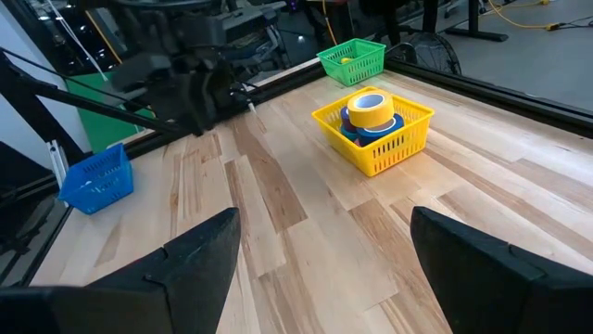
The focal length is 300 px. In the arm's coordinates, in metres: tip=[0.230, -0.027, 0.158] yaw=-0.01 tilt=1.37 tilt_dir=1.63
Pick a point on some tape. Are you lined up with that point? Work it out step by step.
Tape: at (372, 103)
Going straight down, the gripper lands: below the image
Error right in the image: about 0.056 m
Error up in the image: about 0.312 m
Image right, in the arm's axes = (cos(yaw), sin(yaw)) = (cos(-0.01), sin(-0.01)) = (1.000, -0.010)
Image up, in the arm's axes = (-sin(yaw), cos(yaw)) = (0.010, 1.000)
Move = error right * image right + error up * image up = 0.056 * (1.000, -0.010) + 0.312 * (0.010, 1.000) = (0.059, 0.311) m
New position = tip + move = (0.230, -0.027) + (0.059, 0.311) = (0.289, 0.284) m
Distance to move = sqrt(0.059^2 + 0.311^2) = 0.317 m
Lined up (within 0.02 m)? 0.317 >= 0.02, so no
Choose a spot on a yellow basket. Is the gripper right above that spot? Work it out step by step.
Yellow basket: at (375, 157)
Going straight down, the gripper lands: below the image
Error right in the image: about 0.038 m
Error up in the image: about 0.237 m
Image right, in the arm's axes = (cos(yaw), sin(yaw)) = (cos(-0.01), sin(-0.01)) = (1.000, -0.010)
Image up, in the arm's axes = (-sin(yaw), cos(yaw)) = (0.010, 1.000)
Move = error right * image right + error up * image up = 0.038 * (1.000, -0.010) + 0.237 * (0.010, 1.000) = (0.040, 0.237) m
New position = tip + move = (0.230, -0.027) + (0.040, 0.237) = (0.270, 0.210) m
Distance to move = sqrt(0.040^2 + 0.237^2) = 0.240 m
Lined up (within 0.02 m)? 0.240 >= 0.02, so no
